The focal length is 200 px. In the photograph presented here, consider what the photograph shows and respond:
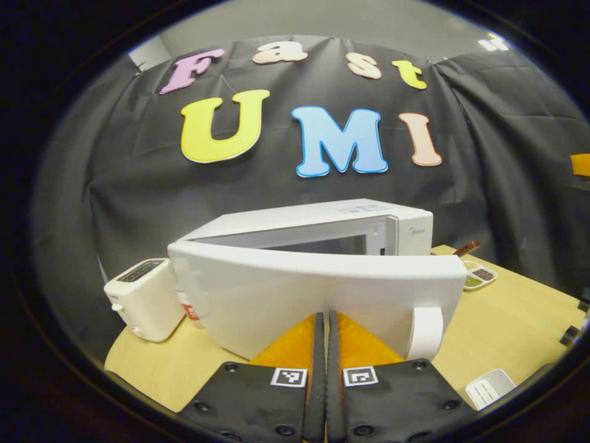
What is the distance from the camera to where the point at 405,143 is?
27.80 inches

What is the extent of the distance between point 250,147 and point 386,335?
0.684m

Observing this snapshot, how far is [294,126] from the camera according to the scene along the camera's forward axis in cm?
64.8

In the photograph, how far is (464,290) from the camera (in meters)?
0.370

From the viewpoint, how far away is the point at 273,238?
0.279 meters

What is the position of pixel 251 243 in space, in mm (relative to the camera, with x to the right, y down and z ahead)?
(-63, 35, 277)

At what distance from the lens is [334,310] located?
0.143 meters

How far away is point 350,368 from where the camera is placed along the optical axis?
67 mm

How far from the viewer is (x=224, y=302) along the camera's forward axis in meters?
0.214

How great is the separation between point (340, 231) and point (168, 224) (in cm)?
61.2

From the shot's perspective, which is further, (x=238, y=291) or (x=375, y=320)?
(x=238, y=291)

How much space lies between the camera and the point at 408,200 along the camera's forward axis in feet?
2.355

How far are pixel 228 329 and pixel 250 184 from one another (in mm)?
523

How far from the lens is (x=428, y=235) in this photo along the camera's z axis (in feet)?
0.962

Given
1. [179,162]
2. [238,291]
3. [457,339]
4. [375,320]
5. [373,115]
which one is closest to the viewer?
[375,320]

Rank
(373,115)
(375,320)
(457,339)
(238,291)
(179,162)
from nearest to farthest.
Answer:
(375,320) < (238,291) < (457,339) < (179,162) < (373,115)

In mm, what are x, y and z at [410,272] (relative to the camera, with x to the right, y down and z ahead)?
(82, 42, 118)

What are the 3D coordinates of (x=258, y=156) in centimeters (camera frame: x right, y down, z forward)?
(-13.3, -25.4, 64.3)

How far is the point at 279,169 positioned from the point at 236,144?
7.36 inches

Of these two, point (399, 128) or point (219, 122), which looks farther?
point (399, 128)

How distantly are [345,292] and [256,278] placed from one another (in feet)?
0.268

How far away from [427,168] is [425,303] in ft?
2.796
